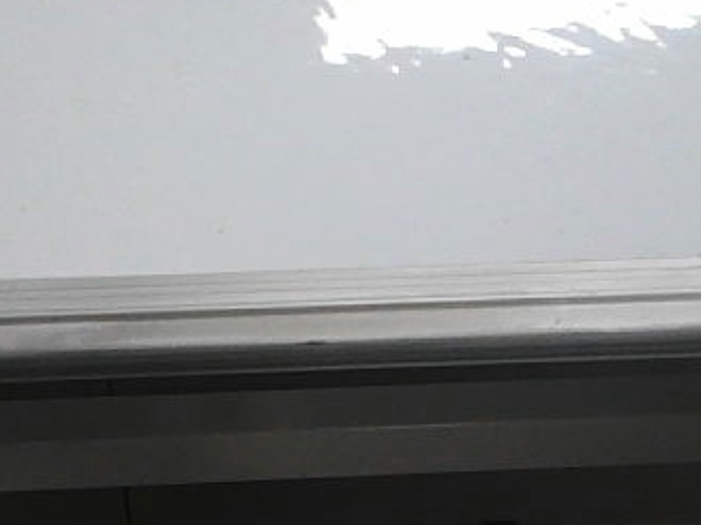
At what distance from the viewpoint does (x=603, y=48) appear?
0.853ft

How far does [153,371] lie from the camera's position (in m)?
0.234

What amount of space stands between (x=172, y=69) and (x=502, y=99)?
79 mm

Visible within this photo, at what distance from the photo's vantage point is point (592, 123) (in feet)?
0.838

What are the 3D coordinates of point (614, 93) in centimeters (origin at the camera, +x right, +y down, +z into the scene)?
(6.3, -4.0, 25.7)

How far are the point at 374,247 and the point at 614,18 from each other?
0.270ft

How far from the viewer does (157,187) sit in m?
0.246

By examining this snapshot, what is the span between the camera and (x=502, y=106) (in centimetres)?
25.5

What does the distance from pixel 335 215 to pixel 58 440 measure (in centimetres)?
8.5

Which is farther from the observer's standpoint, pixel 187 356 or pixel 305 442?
pixel 305 442

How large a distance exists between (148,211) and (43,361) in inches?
1.67

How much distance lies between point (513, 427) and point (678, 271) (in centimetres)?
5.5

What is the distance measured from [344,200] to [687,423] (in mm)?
103

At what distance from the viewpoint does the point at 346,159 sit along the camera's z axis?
0.250m

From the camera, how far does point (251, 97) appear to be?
25.2 centimetres

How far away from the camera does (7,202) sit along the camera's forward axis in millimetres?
243

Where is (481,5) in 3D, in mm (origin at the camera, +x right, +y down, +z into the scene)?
(32, -62, 261)

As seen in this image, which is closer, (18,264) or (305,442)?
(18,264)

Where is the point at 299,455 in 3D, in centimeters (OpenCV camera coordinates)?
(-1.3, 4.9, 26.4)

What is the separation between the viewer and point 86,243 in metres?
0.242
